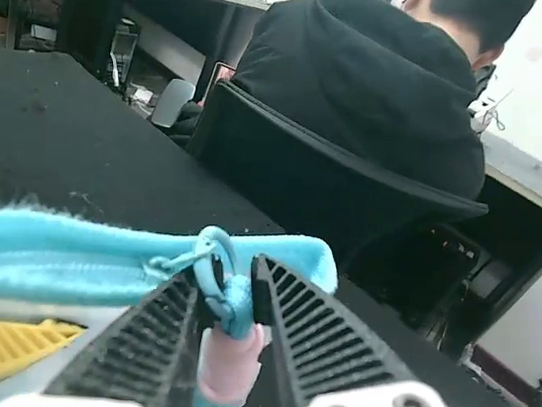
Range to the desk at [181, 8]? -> It's 234 centimeters away.
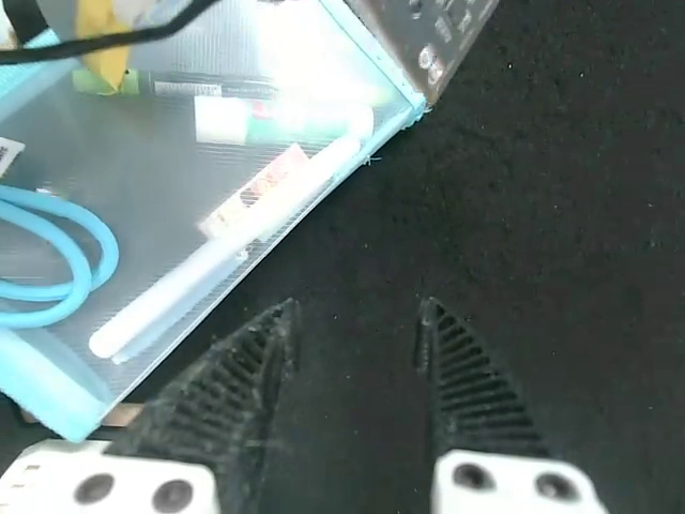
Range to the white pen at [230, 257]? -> It's 21 centimeters away.
